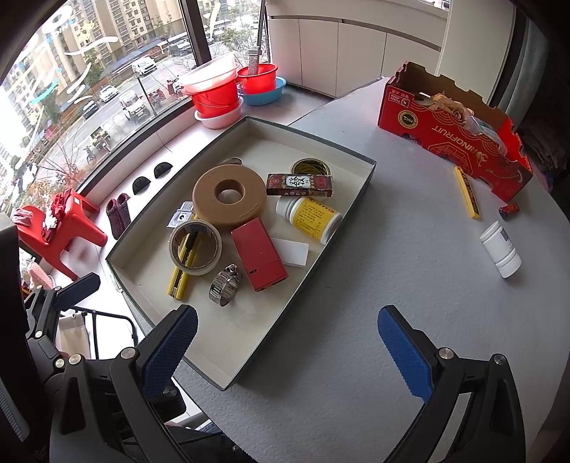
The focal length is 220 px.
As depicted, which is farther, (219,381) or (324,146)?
(324,146)

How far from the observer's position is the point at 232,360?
18.1 cm

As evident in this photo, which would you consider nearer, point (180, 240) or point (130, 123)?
point (180, 240)

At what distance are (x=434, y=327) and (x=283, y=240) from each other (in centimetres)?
18.6

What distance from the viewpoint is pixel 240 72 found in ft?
3.752

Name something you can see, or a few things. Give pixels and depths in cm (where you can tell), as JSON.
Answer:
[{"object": "red carton", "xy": [452, 139], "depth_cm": 24.1}, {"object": "yellow-labelled bottle", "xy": [310, 219], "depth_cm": 20.1}, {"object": "grey table", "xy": [356, 321], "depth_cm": 19.3}, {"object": "shallow tray", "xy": [342, 221], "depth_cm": 20.6}, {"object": "white bottle", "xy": [501, 249]}]

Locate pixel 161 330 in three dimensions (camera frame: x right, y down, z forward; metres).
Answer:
(-0.055, 0.038, 0.079)

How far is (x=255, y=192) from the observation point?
0.234 meters

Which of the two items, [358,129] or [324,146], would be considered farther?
[358,129]

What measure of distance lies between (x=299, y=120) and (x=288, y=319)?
1.020ft

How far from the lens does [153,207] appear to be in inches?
9.20

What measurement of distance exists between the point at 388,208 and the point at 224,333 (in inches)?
8.98

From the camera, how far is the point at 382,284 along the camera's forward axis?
0.206 metres

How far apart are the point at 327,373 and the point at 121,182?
1.555 meters

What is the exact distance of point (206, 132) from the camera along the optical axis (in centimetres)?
119.8

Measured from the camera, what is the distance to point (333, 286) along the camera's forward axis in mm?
209

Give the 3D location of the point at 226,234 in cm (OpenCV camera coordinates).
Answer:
(-6.7, -1.0, 23.4)

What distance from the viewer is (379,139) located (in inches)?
11.93
